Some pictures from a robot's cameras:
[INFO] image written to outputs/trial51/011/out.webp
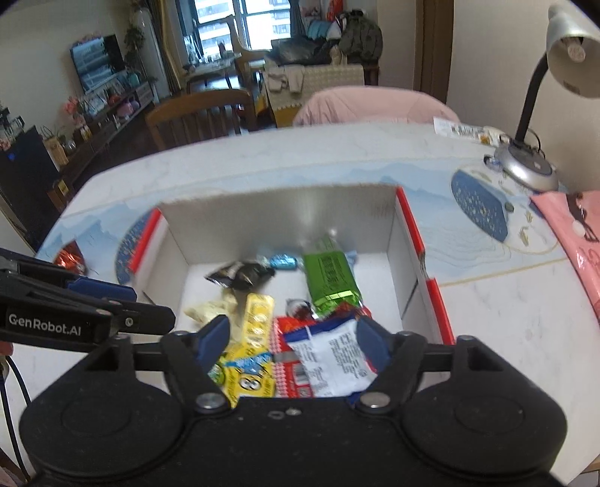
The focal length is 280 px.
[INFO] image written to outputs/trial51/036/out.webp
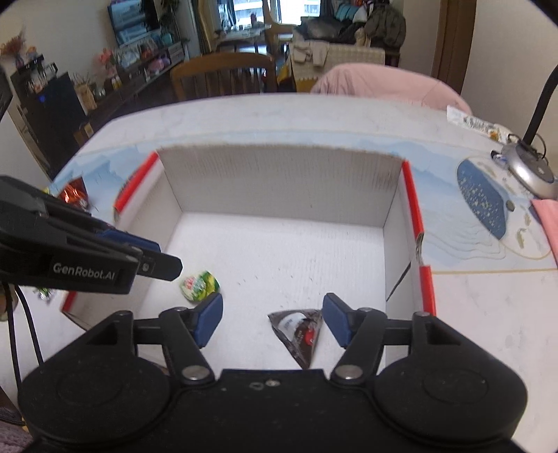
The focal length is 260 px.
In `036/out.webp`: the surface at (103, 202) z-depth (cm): 40.0
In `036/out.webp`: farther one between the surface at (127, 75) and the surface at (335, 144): surface at (127, 75)
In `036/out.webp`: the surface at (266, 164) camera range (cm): 27.1
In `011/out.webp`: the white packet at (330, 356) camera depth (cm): 22.2
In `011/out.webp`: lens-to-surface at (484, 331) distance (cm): 26.3
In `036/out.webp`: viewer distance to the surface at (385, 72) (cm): 59.9
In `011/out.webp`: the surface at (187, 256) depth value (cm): 36.2
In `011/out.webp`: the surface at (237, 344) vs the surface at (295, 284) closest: surface at (237, 344)
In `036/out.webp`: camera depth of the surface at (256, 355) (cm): 23.3
